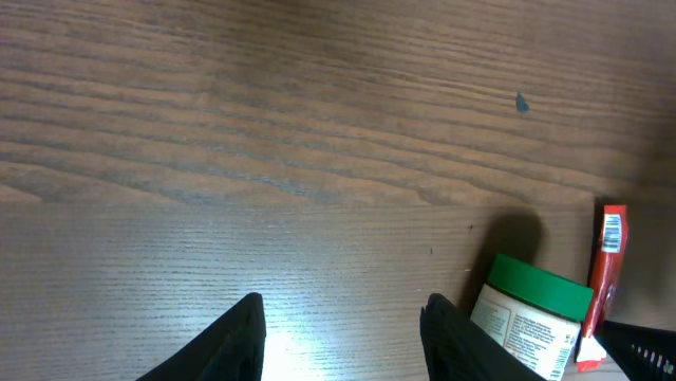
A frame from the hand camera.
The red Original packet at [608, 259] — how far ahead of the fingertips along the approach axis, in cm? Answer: Looks like 17.3 cm.
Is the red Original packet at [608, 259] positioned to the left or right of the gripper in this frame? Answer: Right, no doubt.
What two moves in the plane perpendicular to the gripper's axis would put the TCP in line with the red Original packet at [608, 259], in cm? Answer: It's 23.8 cm to the right and 11.5 cm down.
